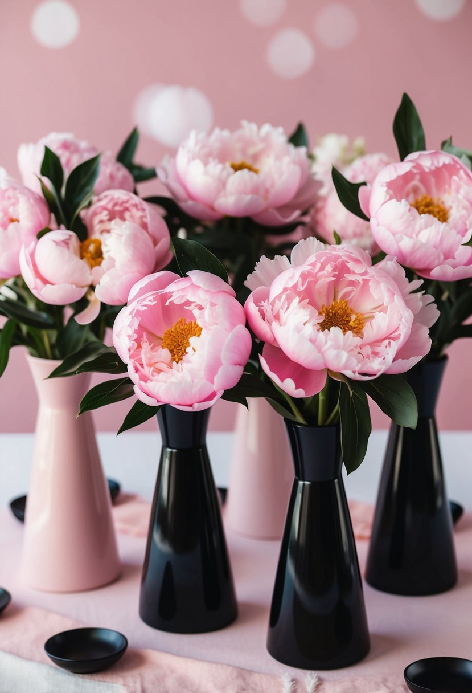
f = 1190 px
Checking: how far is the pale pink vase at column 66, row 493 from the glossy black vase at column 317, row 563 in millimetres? about 276 mm
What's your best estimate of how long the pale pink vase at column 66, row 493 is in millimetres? about 219 mm
